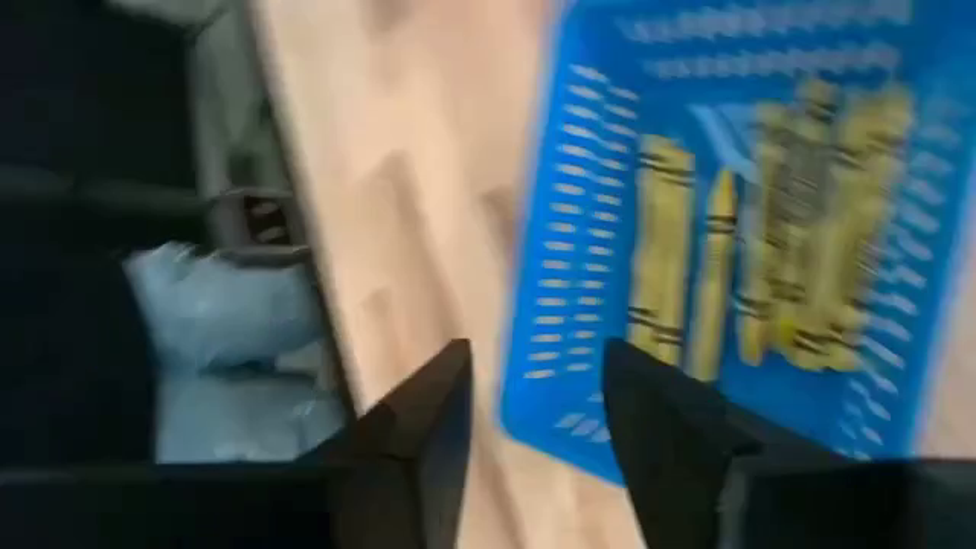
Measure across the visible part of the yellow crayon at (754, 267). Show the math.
Actual size ≈ 9.2 cm
Opposite edges: (746, 361), (770, 105)
Size in the image = sqrt((770 - 746)^2 + (361 - 105)^2) = 257 px
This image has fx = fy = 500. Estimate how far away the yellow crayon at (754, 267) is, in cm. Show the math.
Depth = focal length * actual size / size in the image = 500 * 9.2 / 257 = 17.9 cm
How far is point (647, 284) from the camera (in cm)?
19.8
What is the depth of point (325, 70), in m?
0.336
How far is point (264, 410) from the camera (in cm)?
69.5
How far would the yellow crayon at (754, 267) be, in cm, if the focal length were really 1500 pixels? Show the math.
Depth = focal length * actual size / size in the image = 1500 * 9.2 / 257 = 53.7 cm
